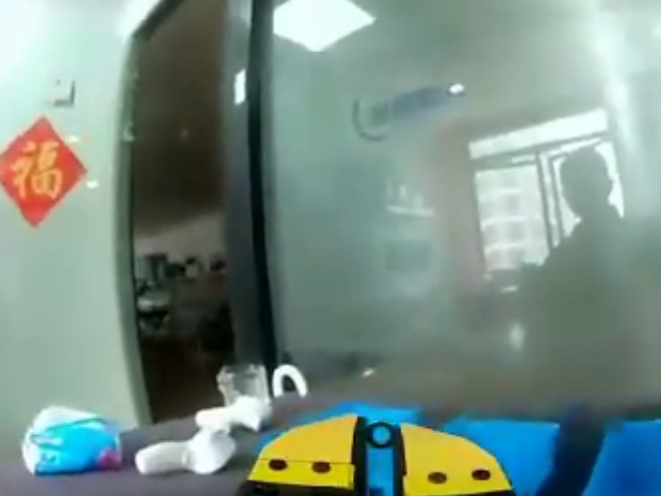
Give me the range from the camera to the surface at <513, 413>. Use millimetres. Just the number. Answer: 548
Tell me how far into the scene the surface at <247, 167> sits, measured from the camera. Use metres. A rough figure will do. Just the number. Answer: 0.94
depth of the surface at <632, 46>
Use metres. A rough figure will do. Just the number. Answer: 0.45
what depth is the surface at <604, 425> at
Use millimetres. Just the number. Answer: 414
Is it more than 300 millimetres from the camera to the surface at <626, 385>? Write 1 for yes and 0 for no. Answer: 1
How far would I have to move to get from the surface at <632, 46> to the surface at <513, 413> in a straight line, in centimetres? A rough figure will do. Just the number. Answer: 58
